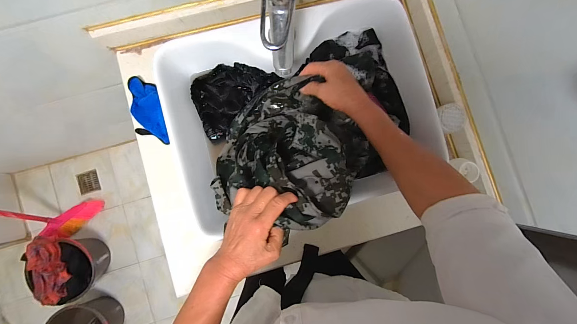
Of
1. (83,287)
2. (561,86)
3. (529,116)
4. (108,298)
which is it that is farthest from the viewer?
(108,298)

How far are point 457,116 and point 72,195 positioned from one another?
5.388ft

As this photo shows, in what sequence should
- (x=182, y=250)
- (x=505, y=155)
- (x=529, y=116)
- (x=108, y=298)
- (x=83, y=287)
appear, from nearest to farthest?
(x=529, y=116) < (x=505, y=155) < (x=182, y=250) < (x=83, y=287) < (x=108, y=298)

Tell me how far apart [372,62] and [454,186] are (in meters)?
0.30

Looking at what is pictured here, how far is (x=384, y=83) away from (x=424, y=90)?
0.08 metres

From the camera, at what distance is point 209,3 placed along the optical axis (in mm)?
544

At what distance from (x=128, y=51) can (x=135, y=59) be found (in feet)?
0.07

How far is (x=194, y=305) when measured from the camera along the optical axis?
1.168ft

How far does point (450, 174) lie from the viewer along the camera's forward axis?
0.35 metres

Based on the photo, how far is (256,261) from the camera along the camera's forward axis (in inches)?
14.38

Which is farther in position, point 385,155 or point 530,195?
point 530,195

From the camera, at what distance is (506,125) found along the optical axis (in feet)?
1.57

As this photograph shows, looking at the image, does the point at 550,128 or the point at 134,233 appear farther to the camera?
the point at 134,233

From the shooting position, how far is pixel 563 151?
0.40 meters

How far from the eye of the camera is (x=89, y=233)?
4.334 feet

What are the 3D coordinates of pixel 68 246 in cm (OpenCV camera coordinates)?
(-92.4, 35.4, 110.4)

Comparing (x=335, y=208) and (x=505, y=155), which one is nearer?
(x=335, y=208)

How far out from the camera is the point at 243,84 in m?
0.53

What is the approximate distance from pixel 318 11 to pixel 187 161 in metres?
0.36

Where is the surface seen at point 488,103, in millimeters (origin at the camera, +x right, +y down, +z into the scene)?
(381, -111, 500)

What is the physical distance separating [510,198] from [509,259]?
12.75 inches

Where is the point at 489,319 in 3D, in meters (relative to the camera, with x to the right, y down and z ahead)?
(0.165, 0.129, 0.215)

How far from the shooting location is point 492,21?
0.45 m
